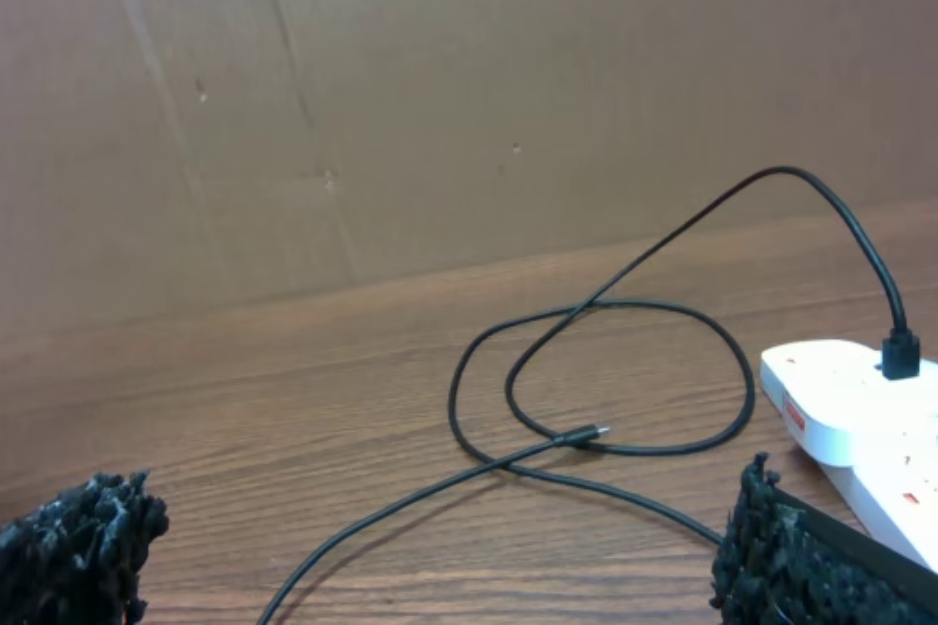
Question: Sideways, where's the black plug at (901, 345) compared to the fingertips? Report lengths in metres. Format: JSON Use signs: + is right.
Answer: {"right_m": 0.209}

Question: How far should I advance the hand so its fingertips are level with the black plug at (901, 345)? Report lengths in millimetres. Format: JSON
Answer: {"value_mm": 166}

